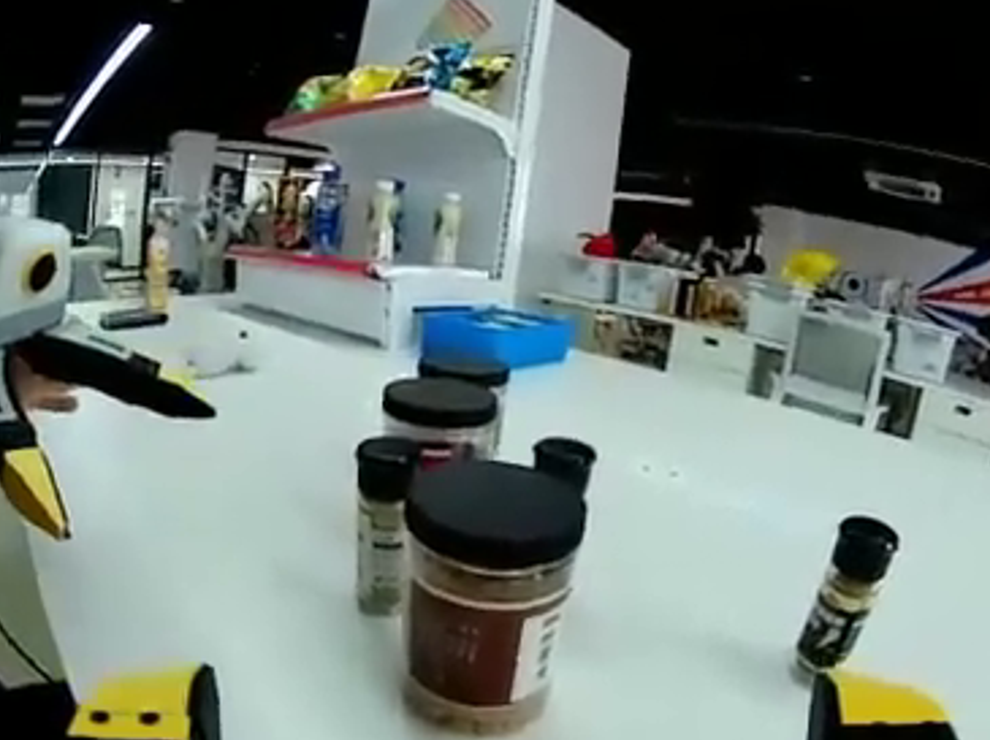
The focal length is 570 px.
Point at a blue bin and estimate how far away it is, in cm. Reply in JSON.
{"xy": [503, 334], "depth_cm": 102.8}
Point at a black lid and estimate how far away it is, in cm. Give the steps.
Location: (478, 510)
Edge pixels: (408, 515), (584, 515)
Apparent span = 584 - 408 = 176 px
True span ≈ 7.8 cm
Distance = focal length * true span / apparent span = 570 * 7.8 / 176 = 25.3 cm
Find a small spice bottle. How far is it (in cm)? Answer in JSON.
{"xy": [863, 548], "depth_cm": 27.8}
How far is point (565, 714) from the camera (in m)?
0.280
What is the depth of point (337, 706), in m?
0.262
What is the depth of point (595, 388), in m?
1.019
